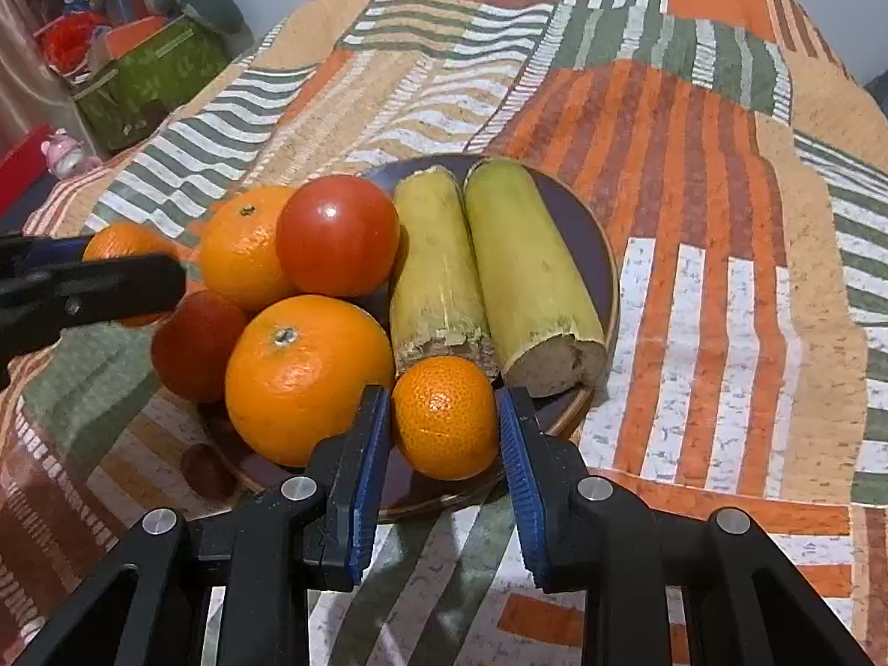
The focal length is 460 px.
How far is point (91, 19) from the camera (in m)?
1.048
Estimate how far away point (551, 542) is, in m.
0.068
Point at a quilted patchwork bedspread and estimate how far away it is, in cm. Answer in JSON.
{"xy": [805, 369], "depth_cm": 12.9}
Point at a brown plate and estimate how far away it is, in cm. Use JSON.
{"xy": [410, 491], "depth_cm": 13.7}
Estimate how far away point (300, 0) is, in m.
1.235
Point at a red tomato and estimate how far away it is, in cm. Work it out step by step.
Pixel: (339, 224)
Edges: (337, 174), (337, 297)
Size in pixels = 297 - 174 = 123 px
True size ≈ 4.5 cm
Distance from the camera = focal length · true size / size in pixels = 460 · 4.5 / 123 = 16.8 cm
